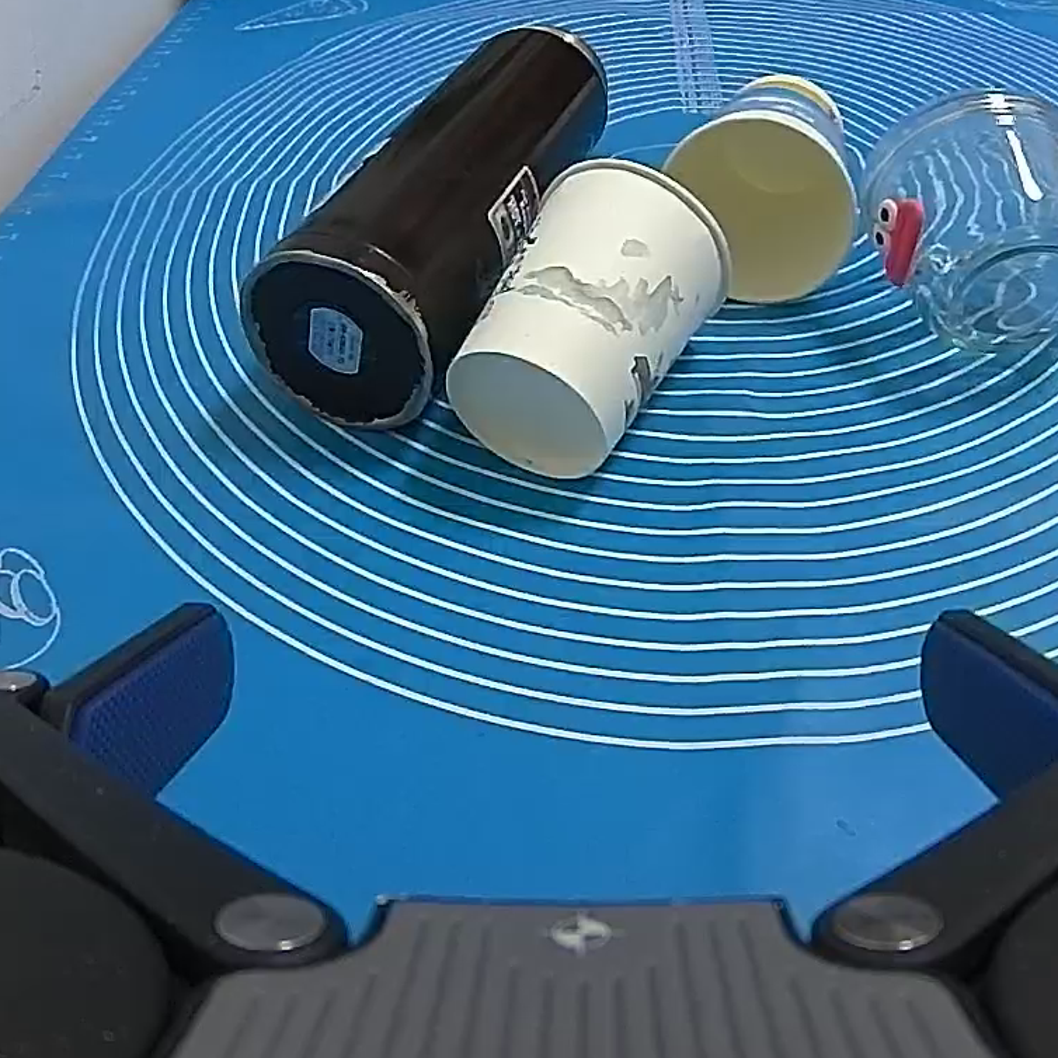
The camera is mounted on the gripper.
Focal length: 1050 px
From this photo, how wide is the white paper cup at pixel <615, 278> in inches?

2.1 in

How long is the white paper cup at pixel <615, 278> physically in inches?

3.8 in

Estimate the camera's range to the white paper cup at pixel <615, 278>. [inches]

11.6 in

